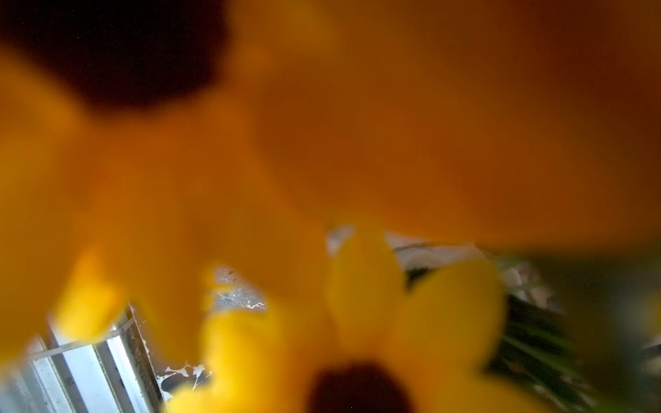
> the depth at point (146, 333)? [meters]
Maybe 0.156 meters.
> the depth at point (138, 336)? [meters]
Maybe 0.158 meters.
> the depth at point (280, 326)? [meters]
Maybe 0.065 meters.
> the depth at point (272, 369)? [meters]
Maybe 0.080 meters.
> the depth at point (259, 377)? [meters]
Maybe 0.071 meters.
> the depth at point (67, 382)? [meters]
Maybe 0.157 meters.
